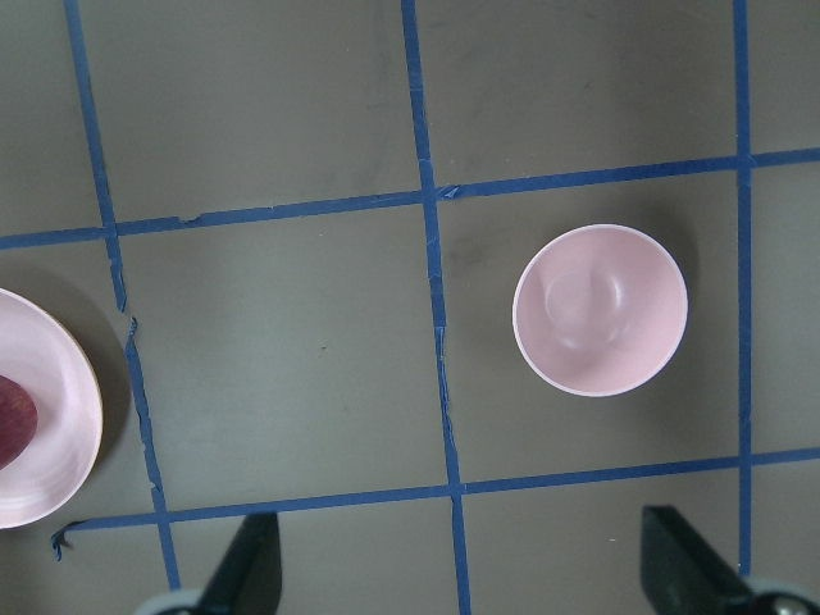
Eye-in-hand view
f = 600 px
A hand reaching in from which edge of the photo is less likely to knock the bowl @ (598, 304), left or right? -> left
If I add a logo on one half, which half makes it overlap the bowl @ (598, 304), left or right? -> right
